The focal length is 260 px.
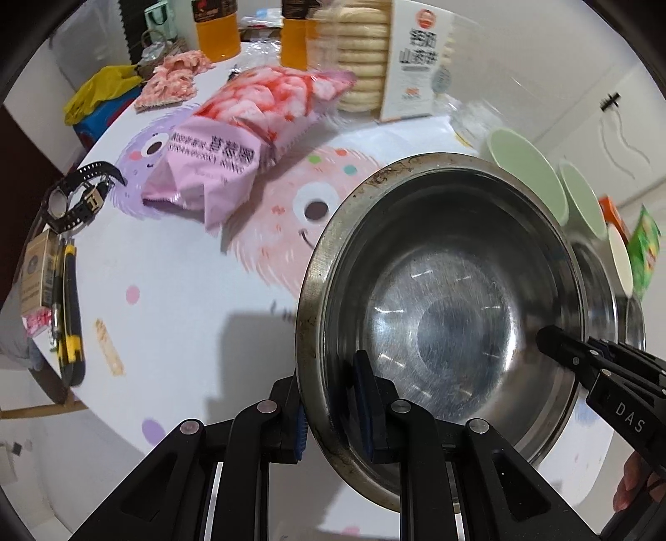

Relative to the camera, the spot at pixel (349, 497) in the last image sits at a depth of 16 centimeters.
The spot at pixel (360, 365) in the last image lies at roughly 10 centimeters from the camera.
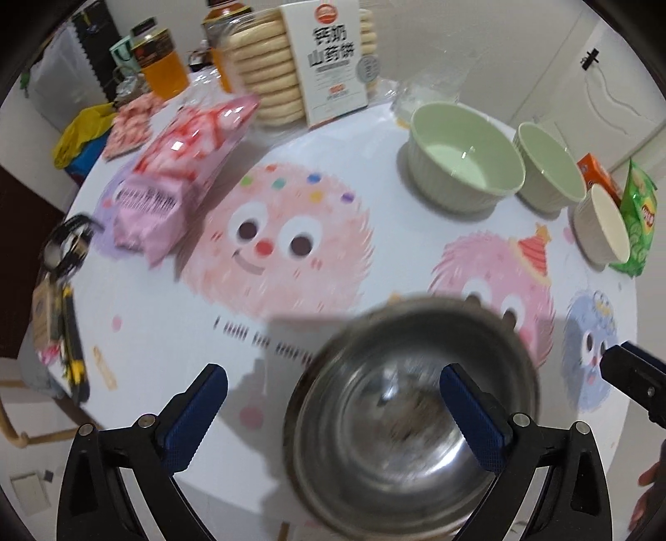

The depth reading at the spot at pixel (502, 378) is 16 centimeters.
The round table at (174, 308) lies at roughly 20 centimeters from the camera.
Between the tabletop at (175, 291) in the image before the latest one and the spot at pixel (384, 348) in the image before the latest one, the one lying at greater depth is the tabletop at (175, 291) in the image before the latest one.
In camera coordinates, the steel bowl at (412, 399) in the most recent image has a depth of 18 centimeters.
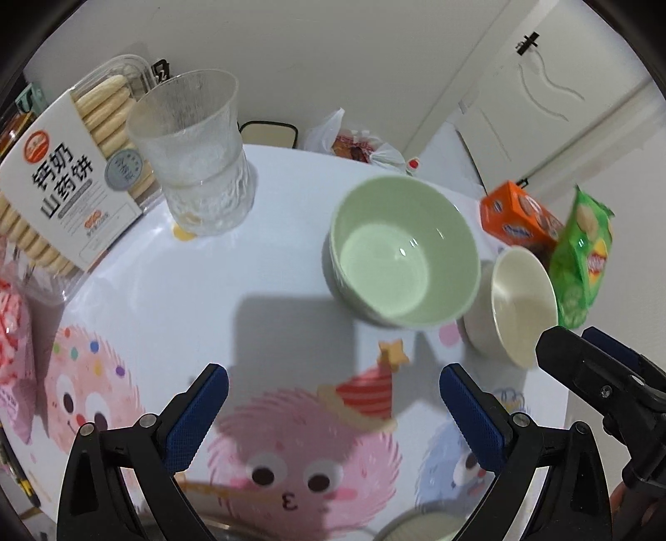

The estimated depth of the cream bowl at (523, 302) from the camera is 23 centimeters.
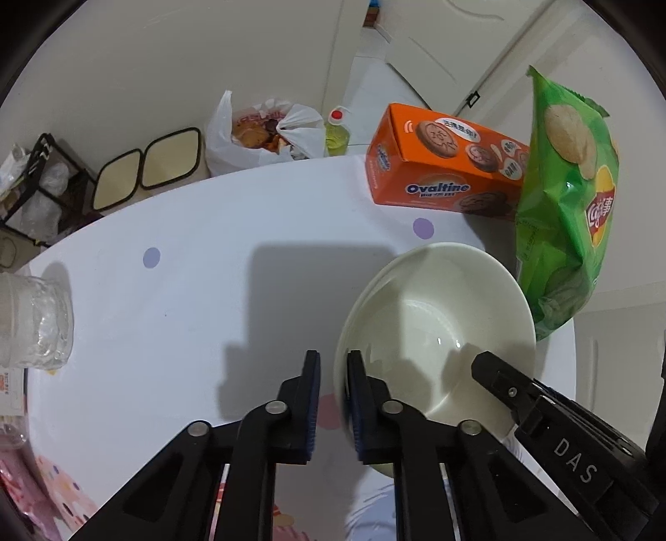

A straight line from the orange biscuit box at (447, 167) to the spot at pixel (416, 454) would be 13 centimeters long.
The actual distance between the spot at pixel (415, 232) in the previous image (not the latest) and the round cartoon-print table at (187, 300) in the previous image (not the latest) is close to 20 centimeters.
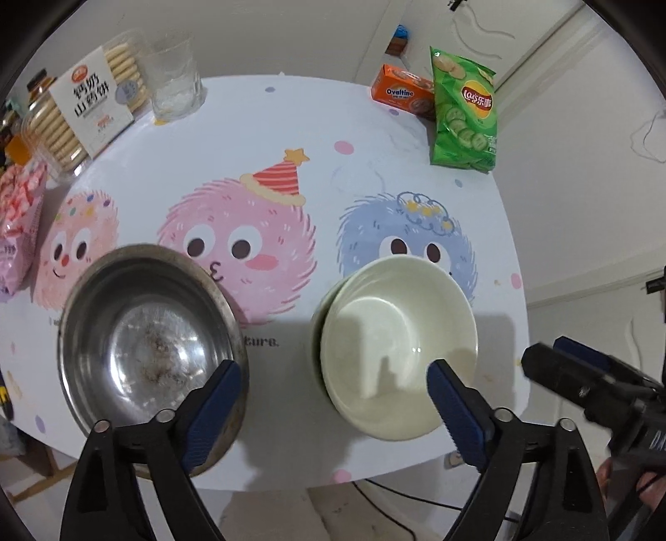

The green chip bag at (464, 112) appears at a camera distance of 25 centimeters.
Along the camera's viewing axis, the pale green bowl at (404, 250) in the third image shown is 23 centimeters out.
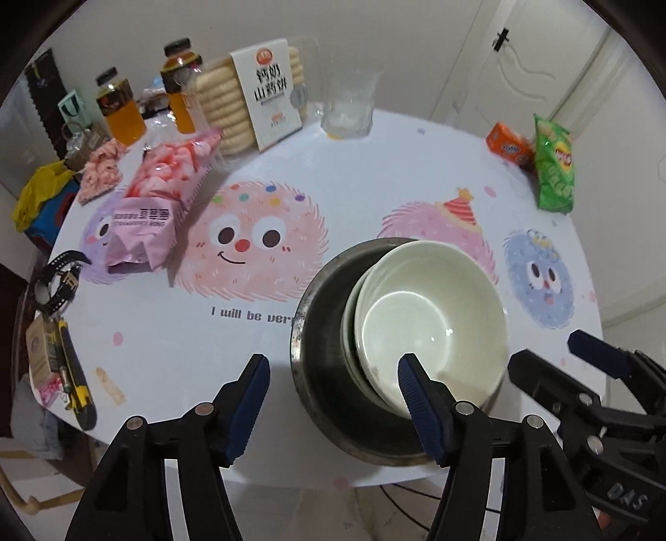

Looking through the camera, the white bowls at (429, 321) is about 20 centimeters away.
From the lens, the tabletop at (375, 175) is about 31 centimeters away.
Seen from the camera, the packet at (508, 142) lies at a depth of 35 centimeters.
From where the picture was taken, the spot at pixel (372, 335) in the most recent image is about 19 centimeters away.
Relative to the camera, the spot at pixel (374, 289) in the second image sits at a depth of 21 centimeters.
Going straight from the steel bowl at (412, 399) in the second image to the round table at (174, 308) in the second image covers 22 centimeters.
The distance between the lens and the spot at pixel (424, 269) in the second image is 21 centimeters.
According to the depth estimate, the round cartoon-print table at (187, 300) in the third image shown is 18 centimeters from the camera.
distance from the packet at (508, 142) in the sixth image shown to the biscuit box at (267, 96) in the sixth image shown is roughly 43 centimeters
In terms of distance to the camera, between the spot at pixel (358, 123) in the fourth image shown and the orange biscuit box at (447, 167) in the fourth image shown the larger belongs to the spot at pixel (358, 123) in the fourth image shown.
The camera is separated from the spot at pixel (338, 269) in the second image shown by 21 centimeters.
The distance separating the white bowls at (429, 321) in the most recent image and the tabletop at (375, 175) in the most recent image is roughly 21 centimeters.
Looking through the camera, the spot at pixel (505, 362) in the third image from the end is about 11 centimeters away.
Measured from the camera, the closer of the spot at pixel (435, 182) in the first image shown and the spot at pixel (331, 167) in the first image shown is the spot at pixel (435, 182) in the first image shown.
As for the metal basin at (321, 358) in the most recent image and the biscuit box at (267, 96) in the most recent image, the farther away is the biscuit box.
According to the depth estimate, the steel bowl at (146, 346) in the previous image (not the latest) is 19 centimeters from the camera.
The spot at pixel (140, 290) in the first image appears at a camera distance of 17 centimeters.
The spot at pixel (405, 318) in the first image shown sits 14 centimeters from the camera.
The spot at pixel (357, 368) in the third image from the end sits 10 centimeters from the camera.
